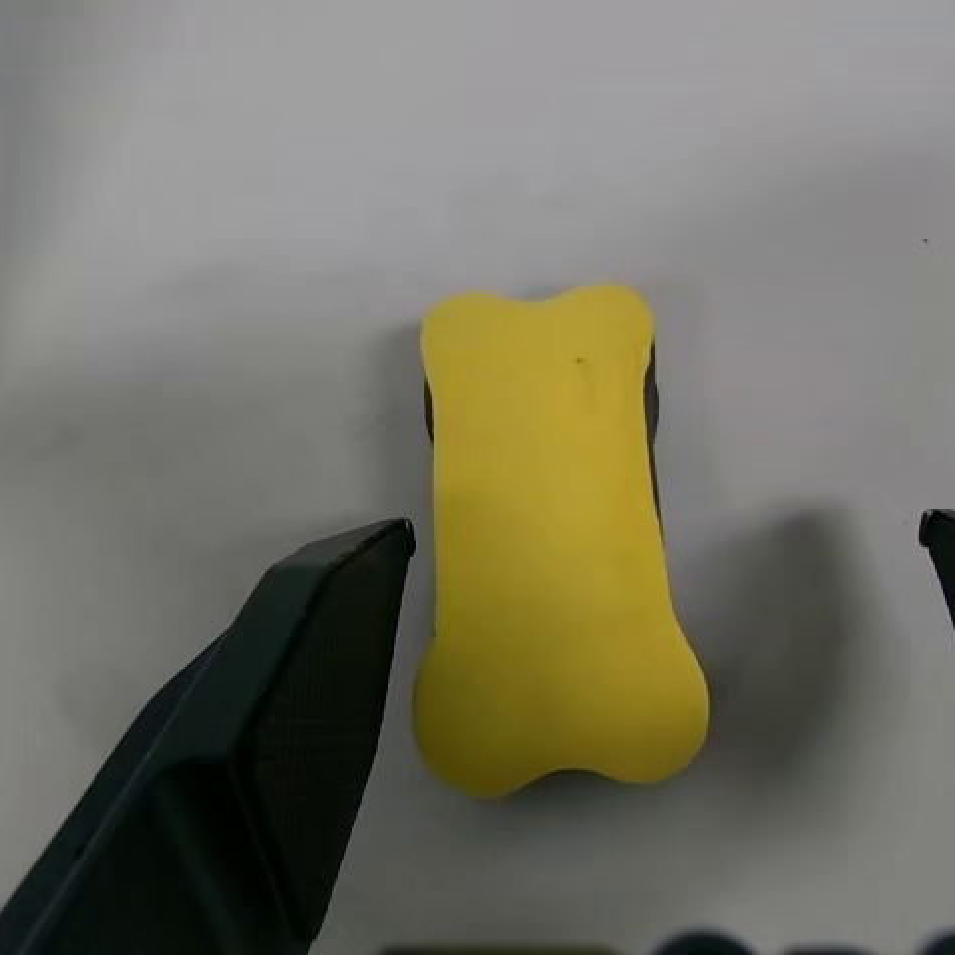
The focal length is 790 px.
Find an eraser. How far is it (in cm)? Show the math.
Location: (558, 536)
Edges: (523, 301), (567, 770)
Apparent span = sqrt((567 - 523)^2 + (770 - 301)^2) = 471 px
Actual span ≈ 6.1 cm
Distance from the camera = focal length * actual span / apparent span = 790 * 6.1 / 471 = 10.2 cm
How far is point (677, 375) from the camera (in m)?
0.12
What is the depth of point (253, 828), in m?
0.06
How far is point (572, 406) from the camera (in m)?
0.10
